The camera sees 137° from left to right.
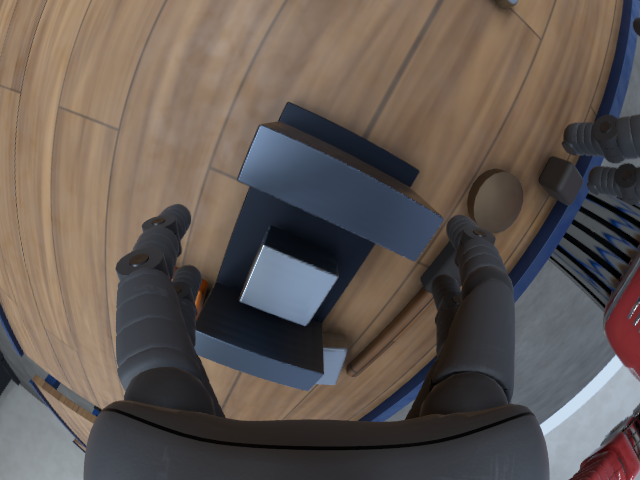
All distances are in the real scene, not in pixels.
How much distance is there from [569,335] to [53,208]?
3454 millimetres

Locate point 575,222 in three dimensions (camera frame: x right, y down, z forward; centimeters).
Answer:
(59.7, -4.1, 42.2)

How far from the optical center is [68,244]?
29.3cm

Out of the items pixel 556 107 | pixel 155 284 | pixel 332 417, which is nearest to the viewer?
pixel 155 284

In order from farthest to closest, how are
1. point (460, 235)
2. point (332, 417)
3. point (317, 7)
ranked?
point (332, 417), point (317, 7), point (460, 235)

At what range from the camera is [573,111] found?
8.32 inches

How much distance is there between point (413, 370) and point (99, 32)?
67.8 centimetres

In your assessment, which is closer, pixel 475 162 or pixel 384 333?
pixel 475 162

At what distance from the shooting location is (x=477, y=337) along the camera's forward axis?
5.0 cm

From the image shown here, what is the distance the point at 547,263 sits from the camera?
1.337 metres

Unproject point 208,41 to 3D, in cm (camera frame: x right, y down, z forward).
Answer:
(-10.9, -19.4, 19.6)

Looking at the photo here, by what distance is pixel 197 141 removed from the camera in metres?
0.242

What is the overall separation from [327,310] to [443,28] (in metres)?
0.341

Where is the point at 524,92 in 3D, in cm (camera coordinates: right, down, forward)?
(23.5, -16.9, 21.1)

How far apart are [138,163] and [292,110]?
0.188 m

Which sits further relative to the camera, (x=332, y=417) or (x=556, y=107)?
(x=332, y=417)

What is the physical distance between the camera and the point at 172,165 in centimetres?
25.2

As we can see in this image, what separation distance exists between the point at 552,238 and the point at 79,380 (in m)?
1.164

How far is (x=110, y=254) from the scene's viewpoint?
0.301 metres

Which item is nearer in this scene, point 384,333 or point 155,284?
point 155,284

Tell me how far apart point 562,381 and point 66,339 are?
15.601 ft

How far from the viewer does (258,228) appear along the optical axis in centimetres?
26.5

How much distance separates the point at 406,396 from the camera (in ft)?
1.338
